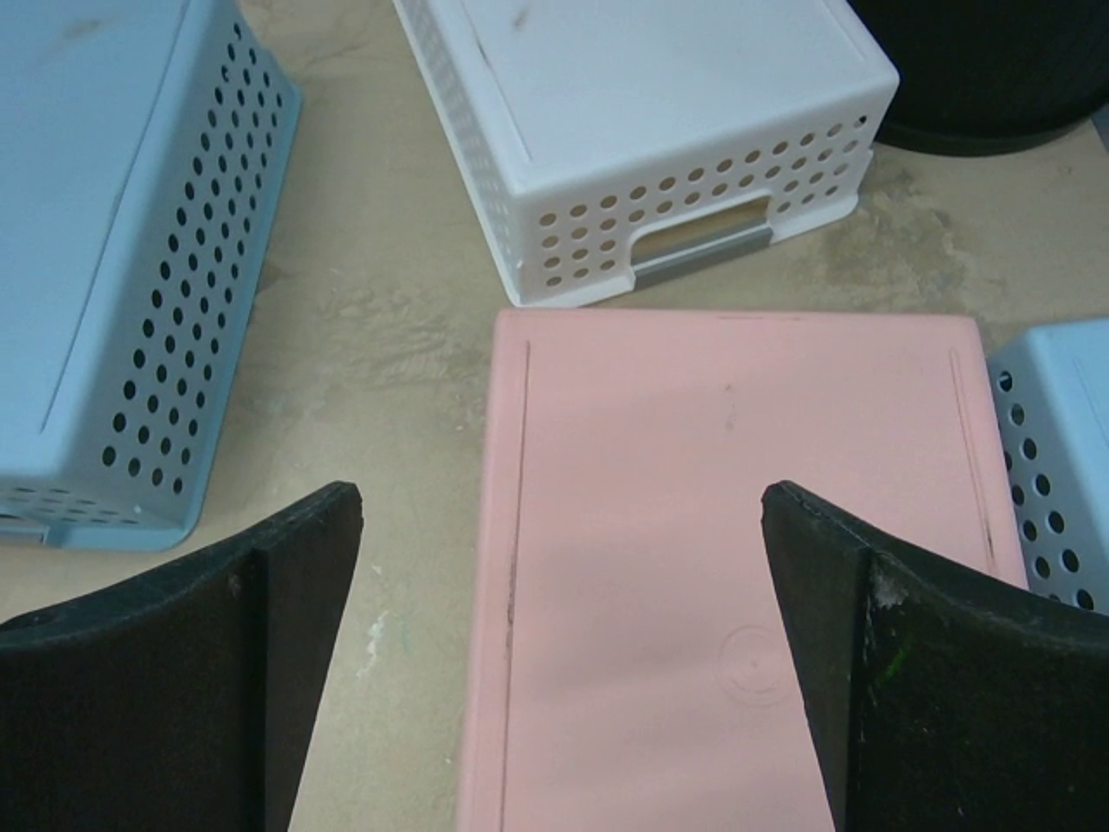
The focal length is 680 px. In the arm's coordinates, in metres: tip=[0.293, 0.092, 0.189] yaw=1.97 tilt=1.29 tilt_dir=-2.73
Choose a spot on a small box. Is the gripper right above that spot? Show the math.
Small box: pixel (636, 706)
Going straight down, the gripper lands at: (576, 574)
Offset right in the picture ~ 0.019 m
Offset up in the picture ~ -0.042 m
Picture right, in the arm's axes = (cos(yaw), sin(yaw)) = (cos(1.97), sin(1.97)) = (-0.389, 0.921)
Picture up, in the arm's axes = (-sin(yaw), cos(yaw)) = (-0.921, -0.389)
Move = offset right * picture right + offset up * picture up = 0.019 * (-0.389, 0.921) + (-0.042) * (-0.921, -0.389) = (0.031, 0.034) m
Target = tip + move = (0.293, 0.092) + (0.031, 0.034) = (0.324, 0.126) m
Distance to move = sqrt(0.031**2 + 0.034**2) = 0.046 m
Lined up (within 0.02 m)? 0.046 >= 0.02, so no
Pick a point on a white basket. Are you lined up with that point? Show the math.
White basket: pixel (614, 122)
Going straight down, the gripper lands at: (576, 574)
Offset right in the picture ~ 0.019 m
Offset up in the picture ~ 0.198 m
Picture right, in the arm's axes = (cos(yaw), sin(yaw)) = (cos(1.97), sin(1.97)) = (-0.389, 0.921)
Picture up, in the arm's axes = (-sin(yaw), cos(yaw)) = (-0.921, -0.389)
Move = offset right * picture right + offset up * picture up = 0.019 * (-0.389, 0.921) + 0.198 * (-0.921, -0.389) = (-0.190, -0.060) m
Target = tip + move = (0.293, 0.092) + (-0.190, -0.060) = (0.103, 0.032) m
Distance to move = sqrt((-0.190)**2 + (-0.060)**2) = 0.199 m
Lined up (within 0.02 m)? 0.199 >= 0.02, so no
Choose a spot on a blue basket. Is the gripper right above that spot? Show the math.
Blue basket: pixel (144, 160)
Going straight down, the gripper lands at: (576, 574)
Offset right in the picture ~ -0.192 m
Offset up in the picture ~ 0.184 m
Picture right, in the arm's axes = (cos(yaw), sin(yaw)) = (cos(1.97), sin(1.97)) = (-0.389, 0.921)
Picture up, in the arm's axes = (-sin(yaw), cos(yaw)) = (-0.921, -0.389)
Move = offset right * picture right + offset up * picture up = -0.192 * (-0.389, 0.921) + 0.184 * (-0.921, -0.389) = (-0.095, -0.248) m
Target = tip + move = (0.293, 0.092) + (-0.095, -0.248) = (0.198, -0.156) m
Distance to move = sqrt((-0.095)**2 + (-0.248)**2) = 0.266 m
Lined up (within 0.02 m)? 0.266 >= 0.02, so no
